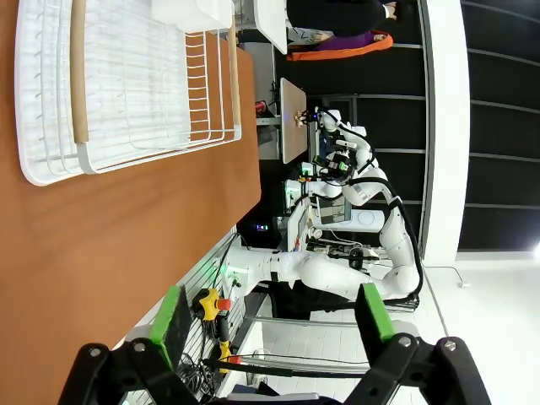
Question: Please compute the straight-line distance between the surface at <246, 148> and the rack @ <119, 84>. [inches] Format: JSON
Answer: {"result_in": 26.3}

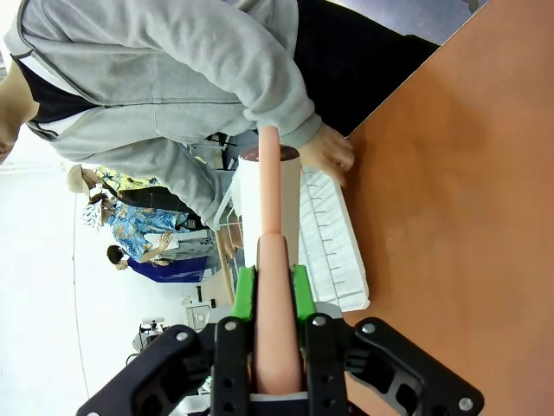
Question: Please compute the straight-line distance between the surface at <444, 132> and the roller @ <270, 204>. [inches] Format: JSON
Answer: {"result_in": 12.4}

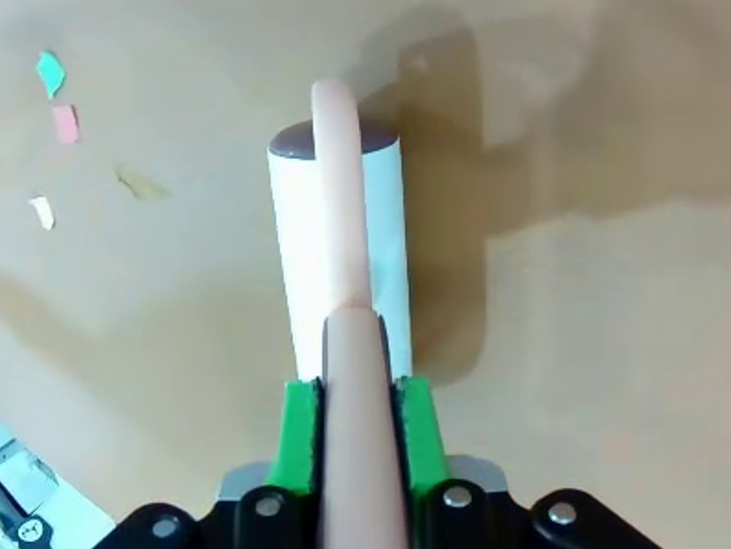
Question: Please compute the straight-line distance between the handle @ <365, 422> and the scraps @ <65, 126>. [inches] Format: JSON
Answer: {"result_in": 11.1}

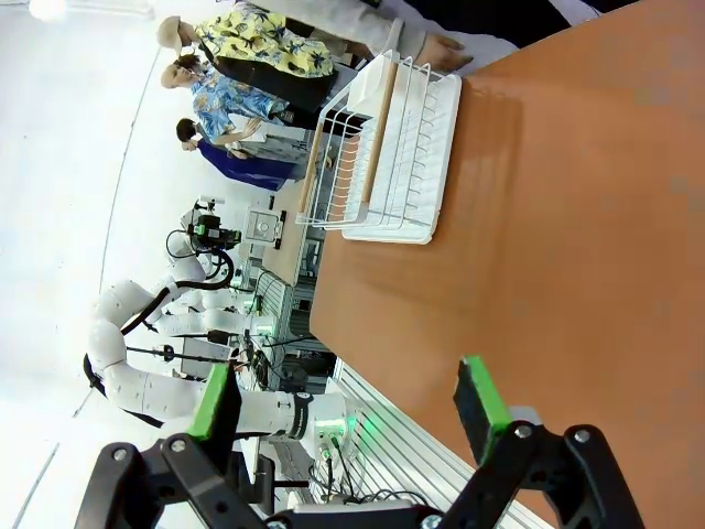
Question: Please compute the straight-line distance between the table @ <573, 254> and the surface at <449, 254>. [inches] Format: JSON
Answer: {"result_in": 9.2}

